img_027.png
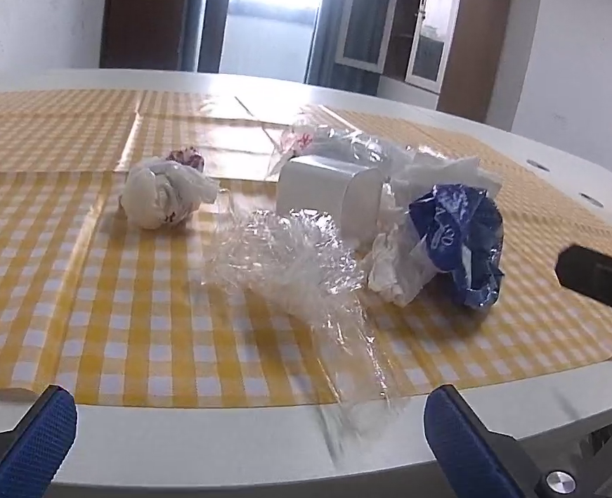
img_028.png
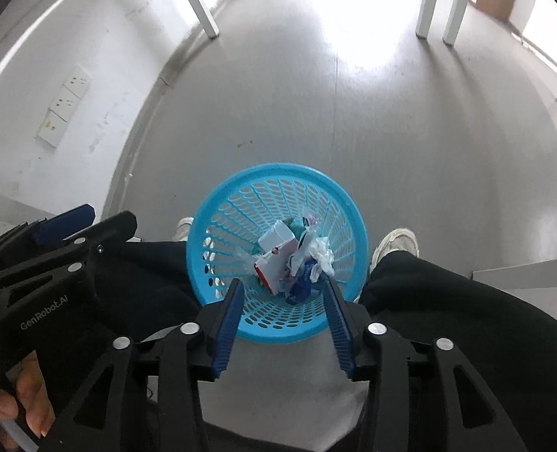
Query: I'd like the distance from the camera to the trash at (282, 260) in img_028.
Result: 0.468m.
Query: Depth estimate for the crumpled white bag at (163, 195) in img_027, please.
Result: 0.281m.
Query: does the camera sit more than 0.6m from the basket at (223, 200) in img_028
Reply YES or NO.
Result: NO.
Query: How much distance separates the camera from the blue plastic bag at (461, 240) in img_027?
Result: 0.257m.
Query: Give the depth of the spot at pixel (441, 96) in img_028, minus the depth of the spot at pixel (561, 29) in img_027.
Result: -1.561m.
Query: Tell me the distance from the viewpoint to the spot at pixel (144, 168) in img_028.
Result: 0.722m.
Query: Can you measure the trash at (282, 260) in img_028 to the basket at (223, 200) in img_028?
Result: 0.174m.
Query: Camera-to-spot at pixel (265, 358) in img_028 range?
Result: 0.511m.
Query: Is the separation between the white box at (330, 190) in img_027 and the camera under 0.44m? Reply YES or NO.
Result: YES.
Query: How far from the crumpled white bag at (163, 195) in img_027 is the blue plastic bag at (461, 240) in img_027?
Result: 0.197m.
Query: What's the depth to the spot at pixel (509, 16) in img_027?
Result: 2.329m.
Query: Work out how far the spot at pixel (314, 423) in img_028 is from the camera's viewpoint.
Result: 0.442m.
